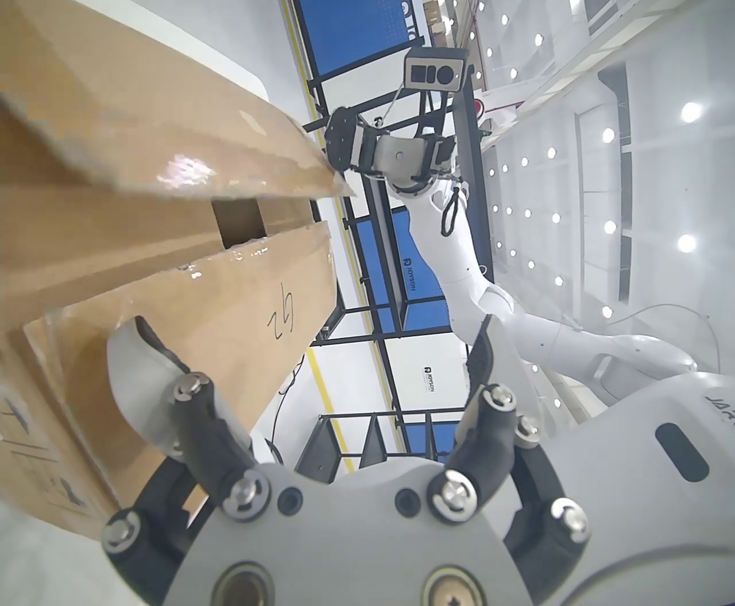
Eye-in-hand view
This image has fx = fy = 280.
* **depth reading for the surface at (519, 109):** 4211 millimetres.
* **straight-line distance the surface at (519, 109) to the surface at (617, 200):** 2060 millimetres.
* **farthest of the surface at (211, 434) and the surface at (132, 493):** The surface at (132, 493).
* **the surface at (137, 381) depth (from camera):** 80 millimetres.
